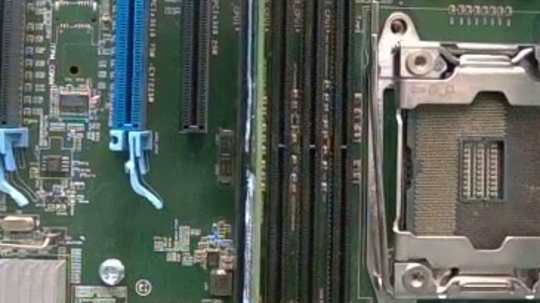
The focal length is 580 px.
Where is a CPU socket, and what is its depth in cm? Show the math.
Location: (478, 175)
Edge pixels: (482, 45), (482, 299)
Span in the image = 299 - 45 = 254 px
Actual span ≈ 8.3 cm
Distance from the camera = focal length · actual span / span in the image = 580 · 8.3 / 254 = 19.0 cm
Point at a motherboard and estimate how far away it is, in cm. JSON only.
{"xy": [163, 53], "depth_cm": 19.3}
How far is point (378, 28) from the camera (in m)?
0.189
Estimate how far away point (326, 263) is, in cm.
18.9
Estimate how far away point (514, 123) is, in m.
0.192
